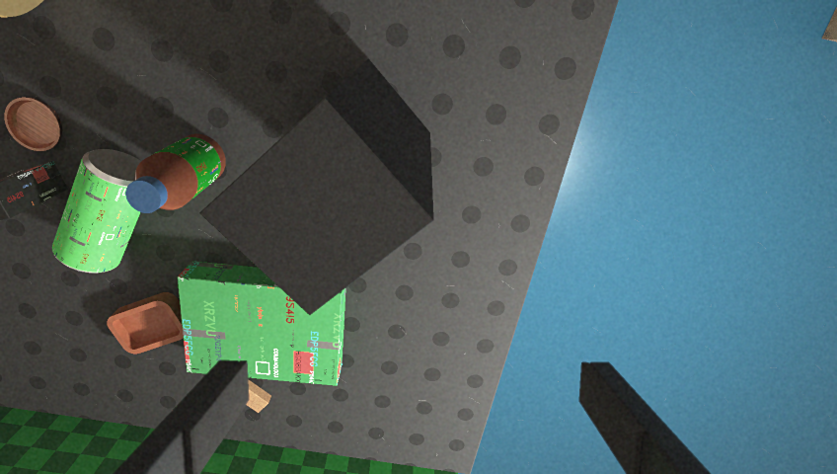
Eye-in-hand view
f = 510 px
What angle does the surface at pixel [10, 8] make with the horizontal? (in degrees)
90°.
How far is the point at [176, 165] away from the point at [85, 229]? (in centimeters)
14.2 centimeters.
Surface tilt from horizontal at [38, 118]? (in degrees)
0°.
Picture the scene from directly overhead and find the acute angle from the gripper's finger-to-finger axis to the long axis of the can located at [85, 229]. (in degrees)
59°.
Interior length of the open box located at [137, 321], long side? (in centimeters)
7.3 centimeters.
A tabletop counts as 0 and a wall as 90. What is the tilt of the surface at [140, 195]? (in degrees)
0°.
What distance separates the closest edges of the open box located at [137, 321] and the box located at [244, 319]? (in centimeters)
0.7 centimeters.
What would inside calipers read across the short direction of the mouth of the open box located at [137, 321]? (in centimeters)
4.5 centimeters.
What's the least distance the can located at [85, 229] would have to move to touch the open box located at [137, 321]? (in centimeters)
5.9 centimeters.
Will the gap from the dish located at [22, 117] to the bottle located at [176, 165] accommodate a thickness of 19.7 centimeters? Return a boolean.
False
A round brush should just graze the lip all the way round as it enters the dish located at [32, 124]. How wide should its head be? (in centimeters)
5.0 centimeters.
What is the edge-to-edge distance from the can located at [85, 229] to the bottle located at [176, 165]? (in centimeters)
2.0 centimeters.
